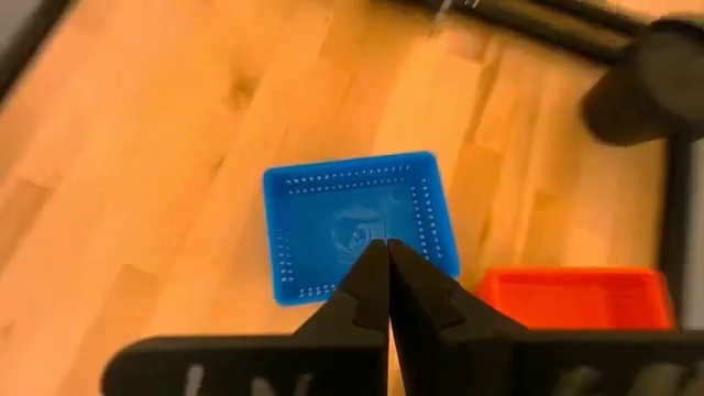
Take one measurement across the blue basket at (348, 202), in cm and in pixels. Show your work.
Actual span ~ 14.9 cm
Edge pixels: (268, 238), (447, 215)
Span in pixels = sqrt((447 - 268)**2 + (238 - 215)**2) = 180 px
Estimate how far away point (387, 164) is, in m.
0.31
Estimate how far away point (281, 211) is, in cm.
31.8
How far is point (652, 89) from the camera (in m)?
0.33
